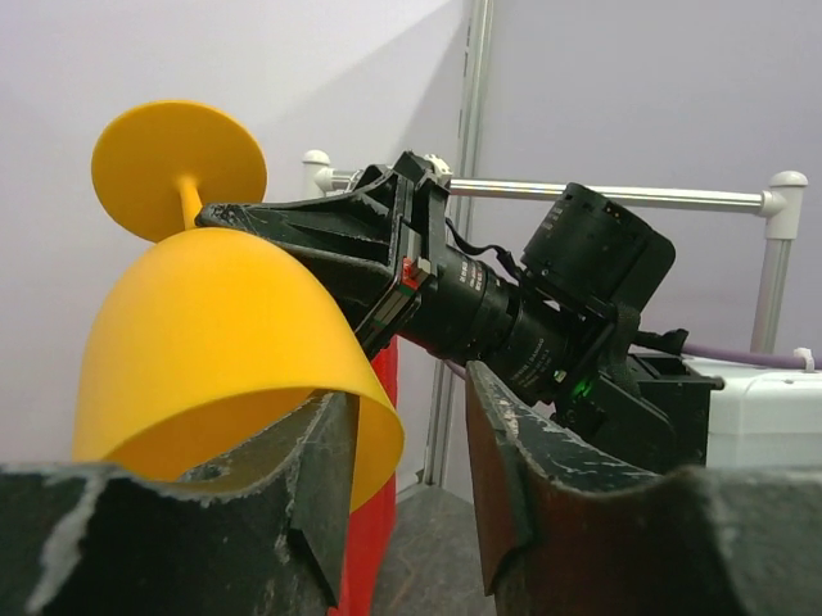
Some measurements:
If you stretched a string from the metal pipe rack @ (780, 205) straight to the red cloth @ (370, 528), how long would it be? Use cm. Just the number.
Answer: 54.4
